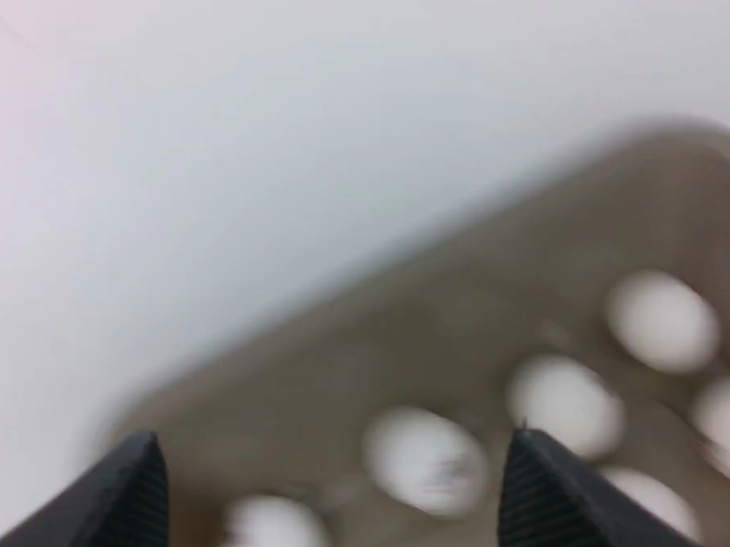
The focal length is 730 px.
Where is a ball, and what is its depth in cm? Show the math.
Pixel: (661, 317)
Edges: (621, 281), (705, 365)
Apparent span = sqrt((705 - 621)^2 + (365 - 281)^2) = 119 px
Actual span ≈ 5.6 cm
Depth = focal length * actual span / apparent span = 730 * 5.6 / 119 = 34.4 cm
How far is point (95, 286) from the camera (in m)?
0.255
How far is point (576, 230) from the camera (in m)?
0.322
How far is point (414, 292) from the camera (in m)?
0.303
